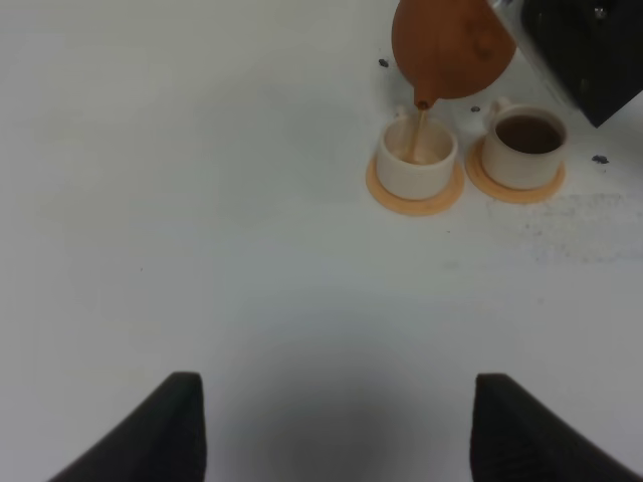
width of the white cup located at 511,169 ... 2.2 inches
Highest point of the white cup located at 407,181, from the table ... 1.6 inches
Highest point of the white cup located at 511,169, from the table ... 1.7 inches
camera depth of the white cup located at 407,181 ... 16.7 inches
